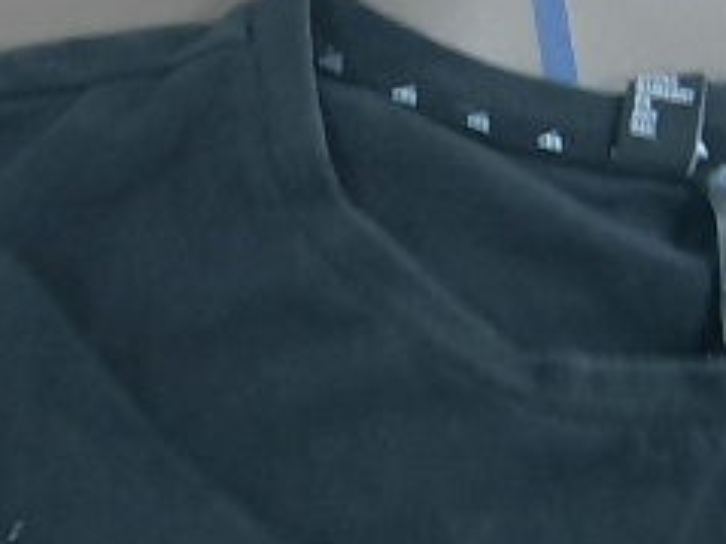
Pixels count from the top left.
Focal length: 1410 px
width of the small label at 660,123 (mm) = 22
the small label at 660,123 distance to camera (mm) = 380
